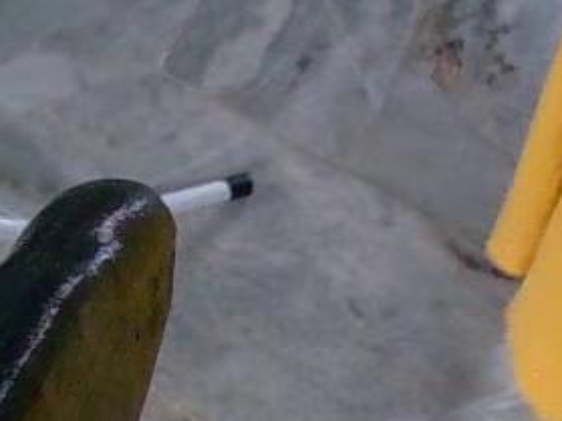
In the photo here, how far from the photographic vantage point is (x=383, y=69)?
1.006 meters

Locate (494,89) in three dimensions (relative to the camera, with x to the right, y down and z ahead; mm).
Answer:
(255, -144, 952)

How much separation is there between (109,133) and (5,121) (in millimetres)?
148

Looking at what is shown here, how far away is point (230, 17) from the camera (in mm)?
1115

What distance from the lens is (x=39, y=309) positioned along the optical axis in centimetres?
7.1

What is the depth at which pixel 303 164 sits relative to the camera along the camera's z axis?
0.950 m

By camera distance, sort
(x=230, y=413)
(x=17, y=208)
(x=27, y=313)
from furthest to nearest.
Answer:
(x=17, y=208)
(x=230, y=413)
(x=27, y=313)

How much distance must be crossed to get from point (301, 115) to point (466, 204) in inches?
9.32

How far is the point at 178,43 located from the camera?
43.62 inches

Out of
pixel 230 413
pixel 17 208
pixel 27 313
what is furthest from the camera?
pixel 17 208

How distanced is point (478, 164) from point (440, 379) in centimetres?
25.5

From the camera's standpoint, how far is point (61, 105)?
42.72 inches

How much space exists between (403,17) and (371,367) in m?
0.480

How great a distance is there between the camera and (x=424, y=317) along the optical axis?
81.8cm

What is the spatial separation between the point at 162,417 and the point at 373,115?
1.350 ft

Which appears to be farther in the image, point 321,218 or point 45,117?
point 45,117

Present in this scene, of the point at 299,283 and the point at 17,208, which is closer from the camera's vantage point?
the point at 299,283

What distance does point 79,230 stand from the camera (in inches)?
3.31

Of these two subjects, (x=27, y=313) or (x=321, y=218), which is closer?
(x=27, y=313)

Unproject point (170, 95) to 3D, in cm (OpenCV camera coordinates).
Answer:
(-13.6, -14.5, 105.4)

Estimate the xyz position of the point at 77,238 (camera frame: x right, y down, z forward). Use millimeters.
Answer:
(-19, 3, 82)

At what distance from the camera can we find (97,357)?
3.09 inches

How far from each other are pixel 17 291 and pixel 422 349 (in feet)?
2.478
